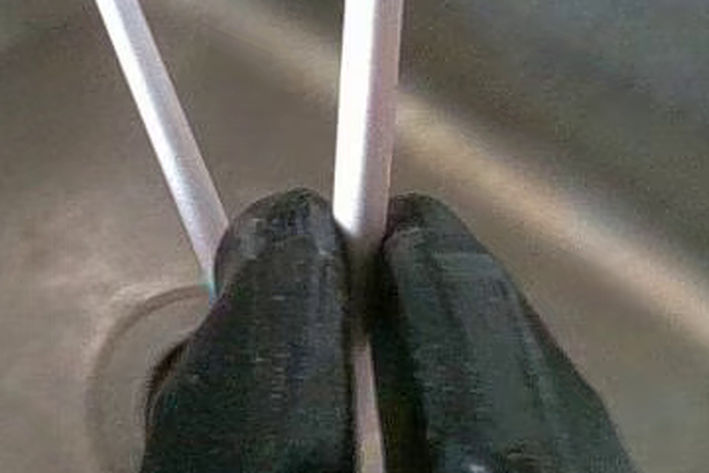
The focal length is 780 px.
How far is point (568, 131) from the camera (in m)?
0.282
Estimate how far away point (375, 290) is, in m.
0.083
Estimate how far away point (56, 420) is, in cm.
24.1
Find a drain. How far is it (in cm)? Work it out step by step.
Pixel: (134, 355)
Opposite edges: (99, 463), (169, 292)
Size in the image = √((169 - 99)² + (463 - 292)²) = 185 px
Physical size ≈ 6.1 cm
Depth = focal length × physical size / size in the image = 780 × 6.1 / 185 = 25.7 cm
